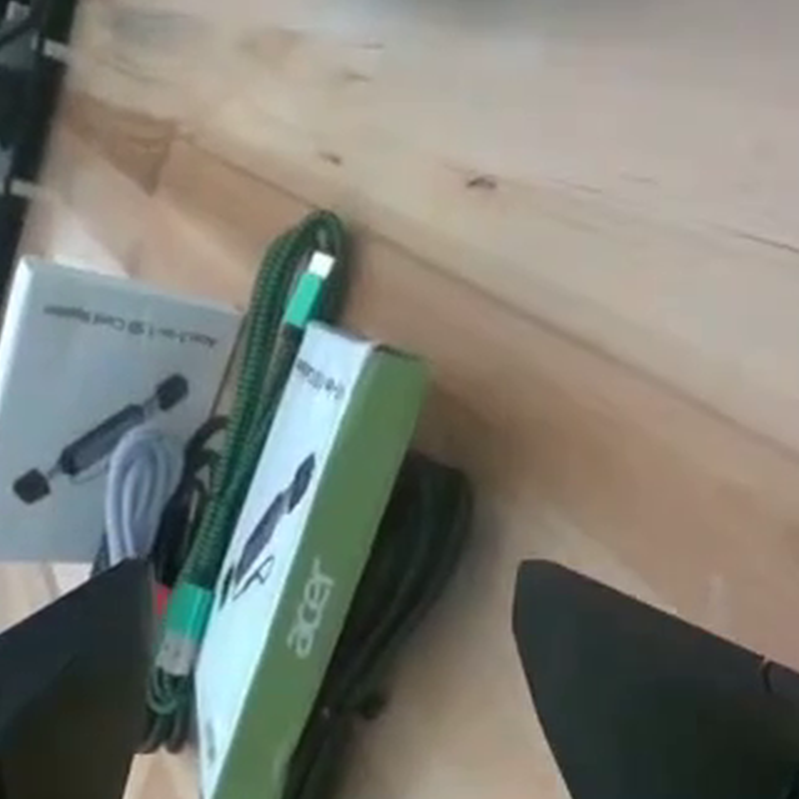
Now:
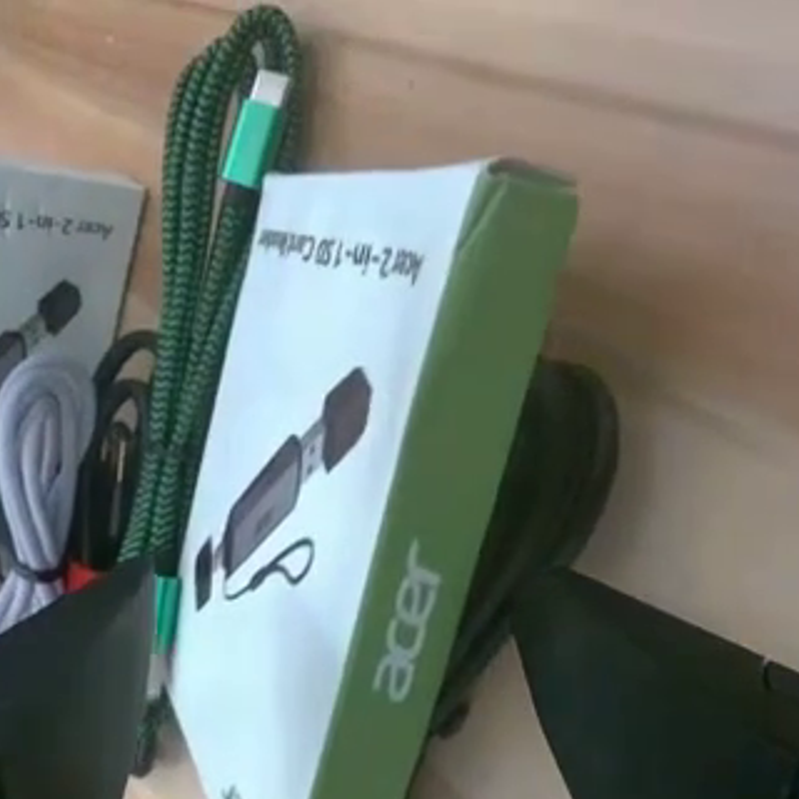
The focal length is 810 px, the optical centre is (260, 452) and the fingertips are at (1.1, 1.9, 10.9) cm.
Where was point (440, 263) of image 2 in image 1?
[345, 399]
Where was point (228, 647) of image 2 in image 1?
[227, 631]
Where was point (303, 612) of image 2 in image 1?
[260, 602]
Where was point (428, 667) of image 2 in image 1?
[323, 637]
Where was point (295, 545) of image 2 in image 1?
[266, 560]
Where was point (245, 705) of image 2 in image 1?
[226, 667]
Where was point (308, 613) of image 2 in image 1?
[262, 603]
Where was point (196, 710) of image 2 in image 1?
[204, 678]
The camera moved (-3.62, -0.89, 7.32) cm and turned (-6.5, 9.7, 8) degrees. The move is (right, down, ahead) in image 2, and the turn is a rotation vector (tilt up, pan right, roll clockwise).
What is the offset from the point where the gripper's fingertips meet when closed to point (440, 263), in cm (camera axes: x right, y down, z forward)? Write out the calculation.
Match in image 1: (345, 399)
Lens distortion: small
Without the rotation = (345, 399) rotated by (6.5, -9.7, -8) degrees = (193, 304)
Disparity in x = 193 - 440 = -247 px
Pixels from centre = 193 - 260 = -67 px
Depth = (focal length * move right - pixels from centre * move ahead) / disparity = (810 * (-3.62) - (-67) * 7.32) / (-247) = (-2932.2 - (-490.44)) / (-247) = -2441.76 / (-247) = 9.9 cm
Right of the camera = (x - centre x) * depth / focal length = (440 - 260) * 9.9 / 810 = 2.2 cm
Down from the camera = (y - centre y) * depth / focal length = (263 - 452) * 9.9 / 810 = -2.3 cm
Offset = (right, down, depth) - fingertips = (2.2, -2.3, 9.9) - (1.1, 1.9, 10.9) = (1.1, -4.2, -1.0) cm
Would the fingertips close on that exact spot? no
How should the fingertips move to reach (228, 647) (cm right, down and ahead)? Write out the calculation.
Match in image 1: (227, 631)
Lens distortion: small
Without the rotation = (227, 631) rotated by (6.5, -9.7, -8) degrees = (109, 552)
Disparity in x = 109 - 228 = -119 px
Pixels from centre = 109 - 260 = -151 px
Depth = (focal length * move right - pixels from centre * move ahead) / disparity = (810 * (-3.62) - (-151) * 7.32) / (-119) = (-2932.2 - (-1105.32)) / (-119) = -1826.88 / (-119) = 15.4 cm
Right of the camera = (x - centre x) * depth / focal length = (228 - 260) * 15.4 / 810 = -0.6 cm
Down from the camera = (y - centre y) * depth / focal length = (647 - 452) * 15.4 / 810 = 3.7 cm
Offset = (right, down, depth) - fingertips = (-0.6, 3.7, 15.4) - (1.1, 1.9, 10.9) = (-1.7, 1.8, 4.5) cm
Would the fingertips close on that exact spot? no
